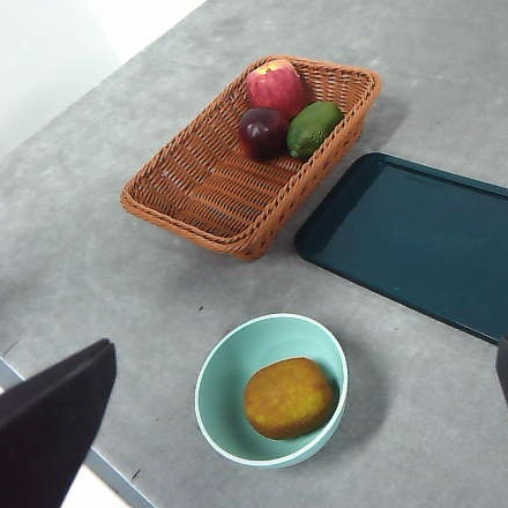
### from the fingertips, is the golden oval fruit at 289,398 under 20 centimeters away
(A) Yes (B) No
B

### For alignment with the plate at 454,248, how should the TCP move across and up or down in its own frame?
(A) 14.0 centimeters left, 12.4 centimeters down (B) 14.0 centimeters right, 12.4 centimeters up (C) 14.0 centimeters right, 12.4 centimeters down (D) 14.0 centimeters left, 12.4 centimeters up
C

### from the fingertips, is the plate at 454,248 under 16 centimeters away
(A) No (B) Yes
A

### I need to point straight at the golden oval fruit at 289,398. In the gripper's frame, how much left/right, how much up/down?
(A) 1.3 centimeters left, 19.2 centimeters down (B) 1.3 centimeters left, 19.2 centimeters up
A

